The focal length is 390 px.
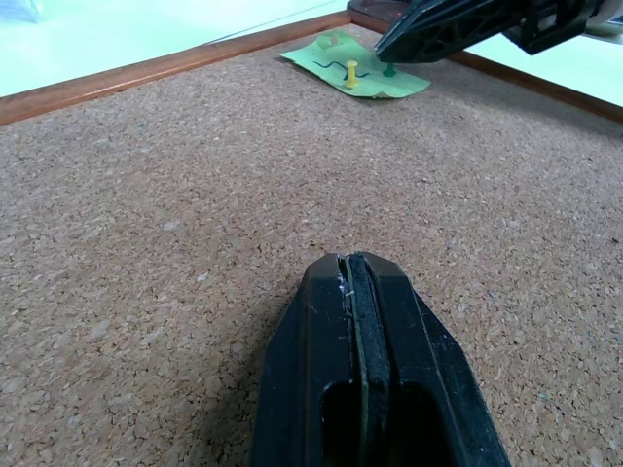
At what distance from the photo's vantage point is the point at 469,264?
0.409 ft

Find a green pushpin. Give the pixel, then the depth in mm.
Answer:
[389,69], 227 mm

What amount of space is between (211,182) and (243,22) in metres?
0.204

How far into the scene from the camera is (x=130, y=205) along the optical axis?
5.01 inches

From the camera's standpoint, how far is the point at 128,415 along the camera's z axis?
8.2cm

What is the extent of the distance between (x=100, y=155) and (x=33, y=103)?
0.050 m

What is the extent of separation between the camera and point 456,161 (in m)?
0.167

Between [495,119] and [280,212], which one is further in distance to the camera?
[495,119]

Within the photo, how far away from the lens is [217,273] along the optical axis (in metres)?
0.111

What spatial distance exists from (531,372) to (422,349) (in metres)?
0.056

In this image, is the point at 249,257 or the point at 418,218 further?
the point at 418,218

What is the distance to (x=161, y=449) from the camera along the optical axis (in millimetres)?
78

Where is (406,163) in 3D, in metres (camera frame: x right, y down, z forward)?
(0.040, -0.030, 0.162)

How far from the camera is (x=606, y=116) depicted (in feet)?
0.714

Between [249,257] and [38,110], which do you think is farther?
[38,110]

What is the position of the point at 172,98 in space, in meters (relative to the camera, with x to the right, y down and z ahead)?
(-0.066, -0.065, 0.180)

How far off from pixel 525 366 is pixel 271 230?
83mm

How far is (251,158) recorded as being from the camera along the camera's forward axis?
15.3 centimetres
